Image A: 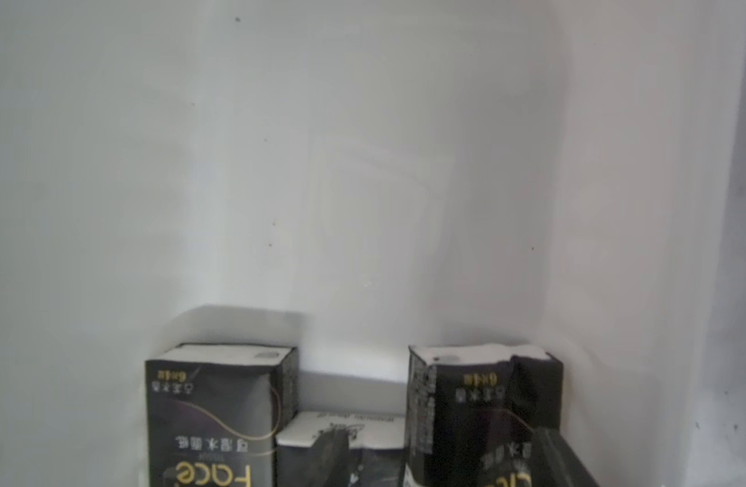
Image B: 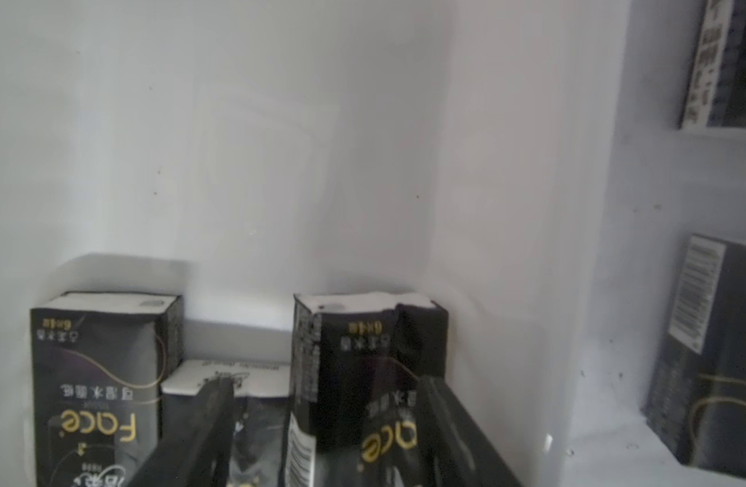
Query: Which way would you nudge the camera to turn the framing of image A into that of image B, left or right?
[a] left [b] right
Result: [b]
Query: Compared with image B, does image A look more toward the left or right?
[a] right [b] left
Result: [b]
